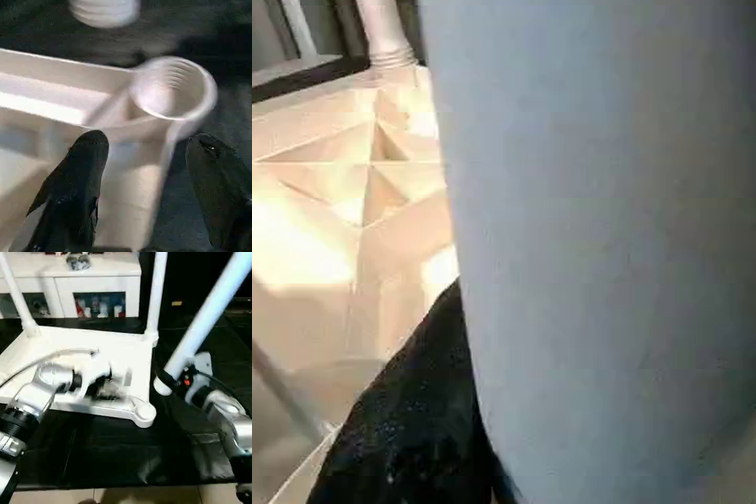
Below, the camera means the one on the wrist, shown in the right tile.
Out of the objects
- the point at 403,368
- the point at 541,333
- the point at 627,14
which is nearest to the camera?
the point at 627,14

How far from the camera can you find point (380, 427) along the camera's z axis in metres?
0.072

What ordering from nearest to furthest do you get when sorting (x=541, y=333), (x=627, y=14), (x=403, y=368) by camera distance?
1. (x=627, y=14)
2. (x=541, y=333)
3. (x=403, y=368)

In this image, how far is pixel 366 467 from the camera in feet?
0.221

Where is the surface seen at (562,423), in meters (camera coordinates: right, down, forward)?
(0.007, 0.021, 0.063)

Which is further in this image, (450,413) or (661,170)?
(450,413)

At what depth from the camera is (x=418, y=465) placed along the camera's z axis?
0.068 metres

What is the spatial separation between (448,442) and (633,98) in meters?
0.052

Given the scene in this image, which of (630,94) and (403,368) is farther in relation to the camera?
(403,368)

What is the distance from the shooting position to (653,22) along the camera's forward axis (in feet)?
0.120

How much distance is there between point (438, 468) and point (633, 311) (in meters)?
0.036

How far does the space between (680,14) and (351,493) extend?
63 millimetres

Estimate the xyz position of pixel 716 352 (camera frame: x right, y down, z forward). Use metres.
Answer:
(0.021, 0.010, 0.050)

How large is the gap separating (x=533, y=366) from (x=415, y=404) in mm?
22

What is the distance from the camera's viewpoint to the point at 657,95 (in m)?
0.039

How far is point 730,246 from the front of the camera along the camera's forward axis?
4.4cm

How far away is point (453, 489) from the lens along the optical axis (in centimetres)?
7.1

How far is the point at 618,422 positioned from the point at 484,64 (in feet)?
0.134

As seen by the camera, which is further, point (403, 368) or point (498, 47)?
point (403, 368)

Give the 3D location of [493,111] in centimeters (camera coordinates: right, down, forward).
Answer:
(-0.1, -1.3, 4.7)

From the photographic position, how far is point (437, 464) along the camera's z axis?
70 mm

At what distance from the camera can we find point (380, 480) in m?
0.066
